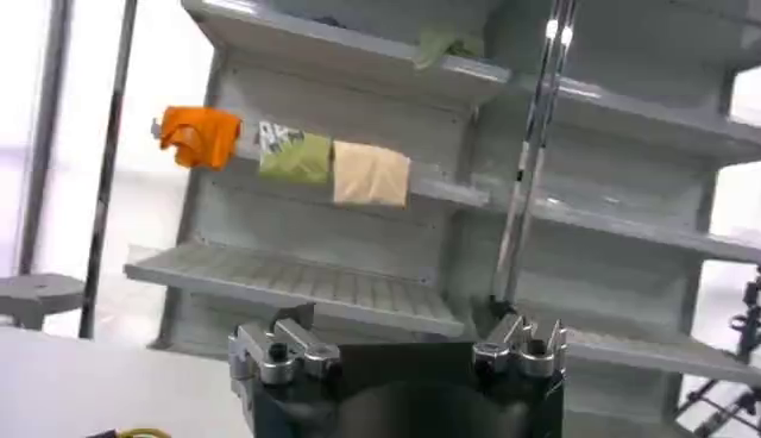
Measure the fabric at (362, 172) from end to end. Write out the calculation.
Real span: about 19.0 cm
Endpoints: (334, 172), (408, 174)
Span in pixels = sqrt((408 - 334)^2 + (174 - 172)^2) = 74 px
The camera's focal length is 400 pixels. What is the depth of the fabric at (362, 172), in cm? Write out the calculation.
Depth = focal length * real span / span in pixels = 400 * 19.0 / 74 = 102.7 cm
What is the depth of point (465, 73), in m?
1.04
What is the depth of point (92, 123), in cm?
153.4
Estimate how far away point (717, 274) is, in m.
1.46
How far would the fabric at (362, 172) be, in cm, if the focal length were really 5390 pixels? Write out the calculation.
Depth = focal length * real span / span in pixels = 5390 * 19.0 / 74 = 1383.9 cm
